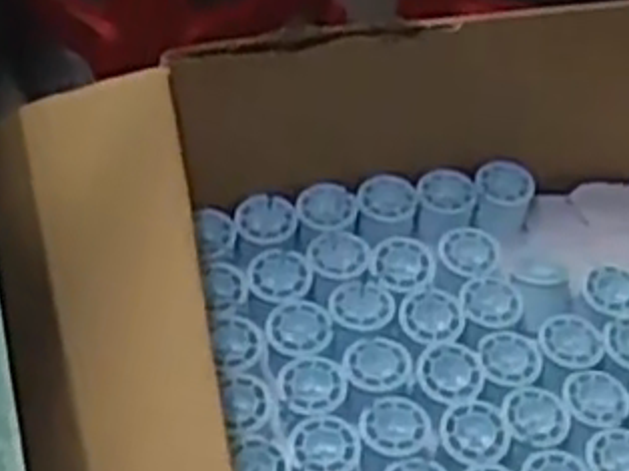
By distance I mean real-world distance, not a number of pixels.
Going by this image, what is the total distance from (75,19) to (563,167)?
709mm

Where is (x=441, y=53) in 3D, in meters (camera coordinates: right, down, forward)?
(0.110, -0.157, 1.104)

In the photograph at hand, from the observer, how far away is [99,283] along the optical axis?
94.8 cm

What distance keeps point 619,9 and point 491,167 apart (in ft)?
0.72

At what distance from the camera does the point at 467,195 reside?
123.2cm

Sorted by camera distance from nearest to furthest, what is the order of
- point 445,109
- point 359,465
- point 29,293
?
point 29,293, point 359,465, point 445,109

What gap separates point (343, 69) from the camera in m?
1.10

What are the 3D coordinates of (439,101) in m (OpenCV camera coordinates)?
(0.113, -0.121, 1.163)

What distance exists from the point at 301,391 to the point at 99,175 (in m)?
0.25

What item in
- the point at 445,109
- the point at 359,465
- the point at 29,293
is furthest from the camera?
the point at 445,109

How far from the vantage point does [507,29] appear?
109.8 centimetres

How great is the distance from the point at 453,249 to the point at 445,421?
183 millimetres

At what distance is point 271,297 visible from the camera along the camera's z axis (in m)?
1.14

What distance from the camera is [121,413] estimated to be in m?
0.92

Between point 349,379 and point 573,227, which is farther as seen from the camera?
point 573,227

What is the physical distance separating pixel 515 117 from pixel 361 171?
15.3 cm

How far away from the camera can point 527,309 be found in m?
1.14

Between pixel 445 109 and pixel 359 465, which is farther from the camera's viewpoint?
pixel 445 109

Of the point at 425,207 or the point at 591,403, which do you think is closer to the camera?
the point at 591,403

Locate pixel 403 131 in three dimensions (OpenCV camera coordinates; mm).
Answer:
(82, -96, 1187)

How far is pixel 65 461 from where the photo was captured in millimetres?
906

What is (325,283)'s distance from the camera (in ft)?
3.78

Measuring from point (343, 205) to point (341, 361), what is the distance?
0.571 ft
